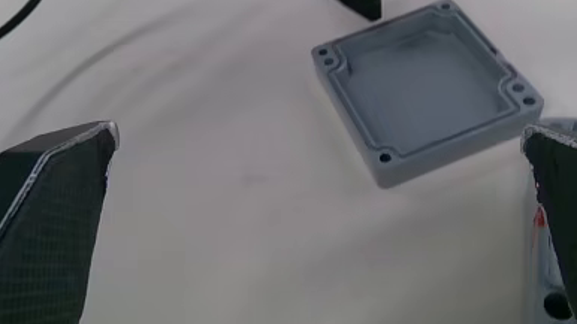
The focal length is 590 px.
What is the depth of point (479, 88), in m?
0.249
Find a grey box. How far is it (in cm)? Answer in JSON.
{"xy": [425, 94], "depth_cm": 25.3}
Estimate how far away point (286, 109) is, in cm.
27.2
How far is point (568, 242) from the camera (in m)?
0.090
